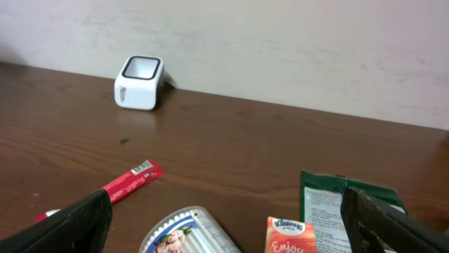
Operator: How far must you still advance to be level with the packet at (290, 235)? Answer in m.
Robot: ~0.097m
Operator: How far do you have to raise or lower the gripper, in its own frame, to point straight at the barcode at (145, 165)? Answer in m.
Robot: 0.124m down
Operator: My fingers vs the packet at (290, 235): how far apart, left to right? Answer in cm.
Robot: 7.1cm right
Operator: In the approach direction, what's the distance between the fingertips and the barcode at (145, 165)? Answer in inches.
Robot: ~8.3in
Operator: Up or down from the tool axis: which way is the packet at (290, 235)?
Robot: down
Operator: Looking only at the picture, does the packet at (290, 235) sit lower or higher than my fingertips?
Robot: lower
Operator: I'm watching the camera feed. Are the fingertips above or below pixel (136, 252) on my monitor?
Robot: above
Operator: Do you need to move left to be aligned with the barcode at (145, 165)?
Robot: yes
